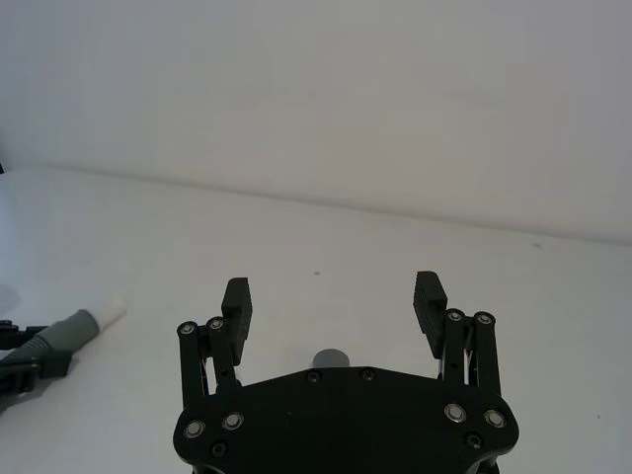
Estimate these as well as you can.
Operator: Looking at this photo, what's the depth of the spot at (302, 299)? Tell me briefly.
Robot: Somewhere near 0.364 metres.
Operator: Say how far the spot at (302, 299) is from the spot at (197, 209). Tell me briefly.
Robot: Roughly 0.212 metres.
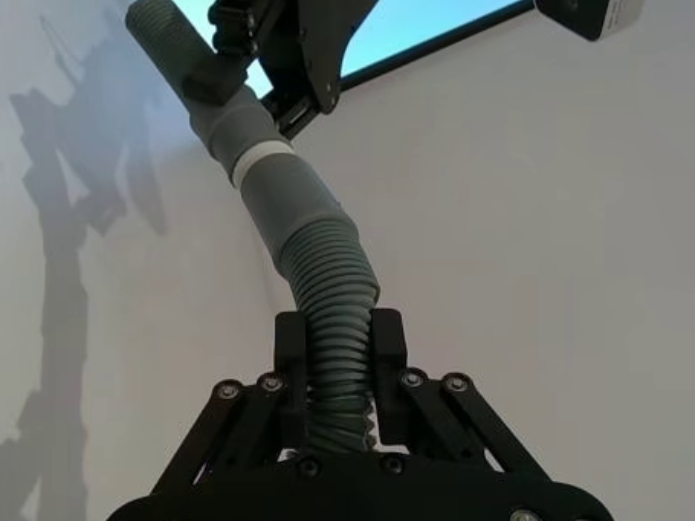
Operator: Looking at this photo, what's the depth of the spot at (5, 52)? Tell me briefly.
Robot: Somewhere near 0.392 metres.
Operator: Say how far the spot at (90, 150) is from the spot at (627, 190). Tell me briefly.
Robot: Roughly 0.913 metres.
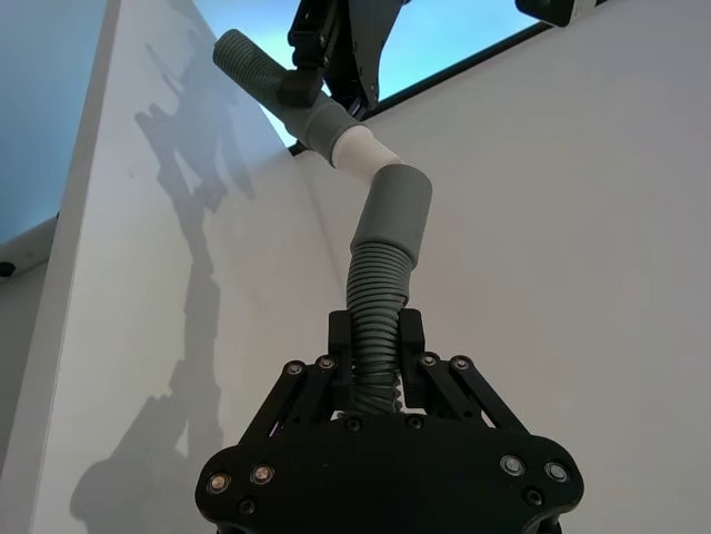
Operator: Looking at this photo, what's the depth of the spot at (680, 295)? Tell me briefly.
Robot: Somewhere near 0.764 metres.
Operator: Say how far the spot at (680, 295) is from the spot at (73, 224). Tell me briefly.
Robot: Roughly 0.900 metres.
